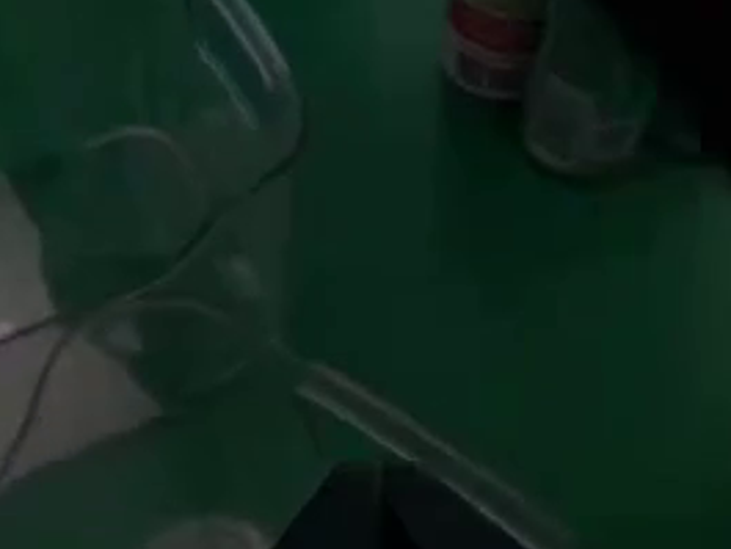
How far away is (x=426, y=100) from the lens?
1.378 feet

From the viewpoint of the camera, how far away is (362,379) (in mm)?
328

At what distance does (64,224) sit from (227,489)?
0.467 ft

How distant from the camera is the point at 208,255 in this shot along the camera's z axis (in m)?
0.361

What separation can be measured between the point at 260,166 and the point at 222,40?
87 mm

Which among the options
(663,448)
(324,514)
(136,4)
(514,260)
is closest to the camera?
(324,514)

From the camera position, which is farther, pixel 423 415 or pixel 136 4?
pixel 136 4

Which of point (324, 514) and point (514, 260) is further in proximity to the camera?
point (514, 260)

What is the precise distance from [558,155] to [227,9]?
15.2cm

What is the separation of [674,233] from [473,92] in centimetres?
10.6

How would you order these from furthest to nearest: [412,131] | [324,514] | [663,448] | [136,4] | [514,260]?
[136,4]
[412,131]
[514,260]
[663,448]
[324,514]

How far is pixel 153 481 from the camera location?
299 mm

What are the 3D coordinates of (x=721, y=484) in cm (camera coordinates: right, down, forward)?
(11.7, 7.0, 30.7)

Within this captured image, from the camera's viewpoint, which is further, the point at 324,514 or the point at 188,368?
the point at 188,368

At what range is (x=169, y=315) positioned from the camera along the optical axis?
34.2 centimetres

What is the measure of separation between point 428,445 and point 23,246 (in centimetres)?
18.5

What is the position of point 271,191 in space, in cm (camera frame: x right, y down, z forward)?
(-4.1, -3.5, 38.3)

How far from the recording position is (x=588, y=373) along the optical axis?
0.332 m

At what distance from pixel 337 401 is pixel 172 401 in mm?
60

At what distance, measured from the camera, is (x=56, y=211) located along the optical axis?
37.4 centimetres

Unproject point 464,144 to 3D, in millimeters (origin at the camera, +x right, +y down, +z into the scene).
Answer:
(42, -56, 403)

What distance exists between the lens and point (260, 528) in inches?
11.45

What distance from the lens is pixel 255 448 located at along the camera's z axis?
309 mm
